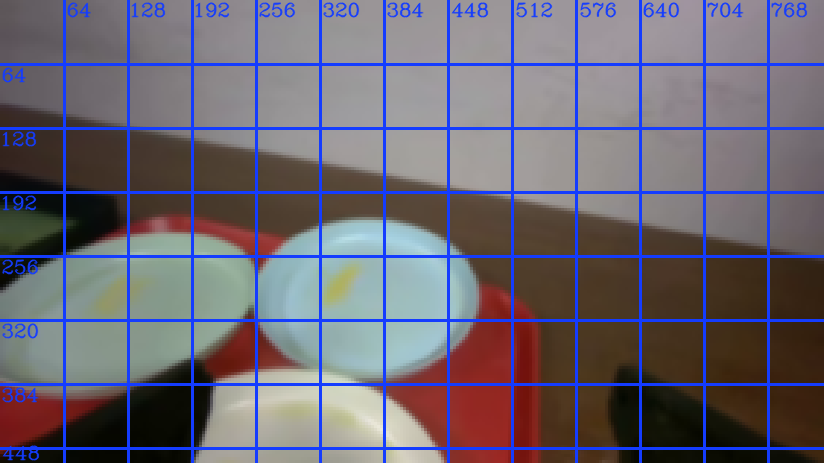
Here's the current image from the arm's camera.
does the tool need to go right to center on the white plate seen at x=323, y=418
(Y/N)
N
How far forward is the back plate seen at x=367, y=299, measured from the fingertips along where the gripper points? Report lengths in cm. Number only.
23.5
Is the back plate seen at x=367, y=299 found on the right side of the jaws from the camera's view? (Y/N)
N
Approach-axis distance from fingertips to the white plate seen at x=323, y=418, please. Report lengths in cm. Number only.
12.0
